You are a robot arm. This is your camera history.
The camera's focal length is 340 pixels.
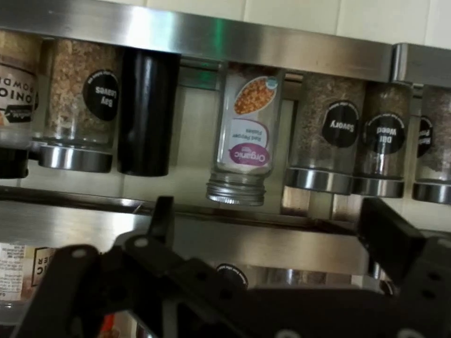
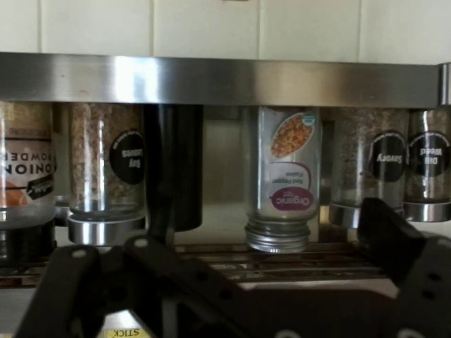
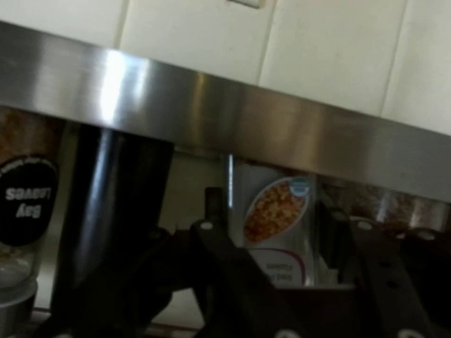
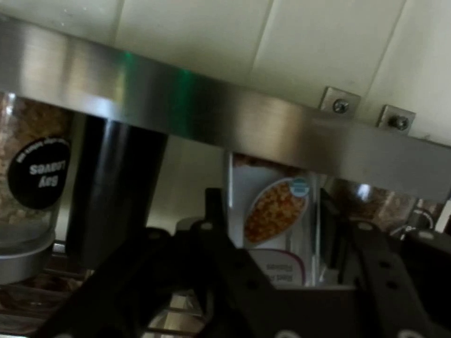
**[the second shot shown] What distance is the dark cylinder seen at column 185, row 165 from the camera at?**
20.7 centimeters

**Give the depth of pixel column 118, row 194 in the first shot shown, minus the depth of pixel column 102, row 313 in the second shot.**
17.1 centimeters

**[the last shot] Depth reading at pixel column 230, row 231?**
13.9 centimeters

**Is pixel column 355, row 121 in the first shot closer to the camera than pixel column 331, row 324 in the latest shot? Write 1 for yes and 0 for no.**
0

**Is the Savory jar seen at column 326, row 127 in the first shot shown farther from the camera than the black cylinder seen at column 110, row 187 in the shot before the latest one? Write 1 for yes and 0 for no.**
1

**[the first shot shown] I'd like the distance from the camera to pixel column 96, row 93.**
20.2 centimeters

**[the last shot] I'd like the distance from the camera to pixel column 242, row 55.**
21.1 centimeters

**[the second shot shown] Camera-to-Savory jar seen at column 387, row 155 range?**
21.5 centimeters

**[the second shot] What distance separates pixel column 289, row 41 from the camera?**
27.8 centimeters

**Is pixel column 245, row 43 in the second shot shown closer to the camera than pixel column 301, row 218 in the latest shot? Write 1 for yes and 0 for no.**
0

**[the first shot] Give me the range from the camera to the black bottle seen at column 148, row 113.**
22.2 centimeters

